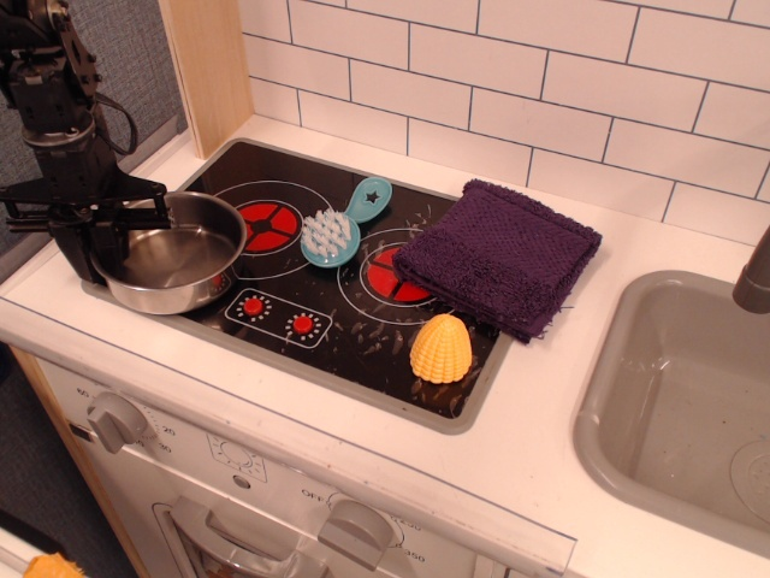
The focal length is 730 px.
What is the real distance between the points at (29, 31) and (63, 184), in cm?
10.4
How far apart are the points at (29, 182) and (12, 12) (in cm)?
14.2
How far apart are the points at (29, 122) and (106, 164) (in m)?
0.059
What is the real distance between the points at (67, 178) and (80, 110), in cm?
4.1
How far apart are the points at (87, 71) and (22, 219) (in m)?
0.109
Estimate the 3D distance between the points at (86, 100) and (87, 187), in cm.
5.2
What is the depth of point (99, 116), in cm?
44.4
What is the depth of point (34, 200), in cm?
44.2
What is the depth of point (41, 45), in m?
0.373
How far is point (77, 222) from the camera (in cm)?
45.9
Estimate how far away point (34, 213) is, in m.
0.461
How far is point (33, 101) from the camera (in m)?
0.395
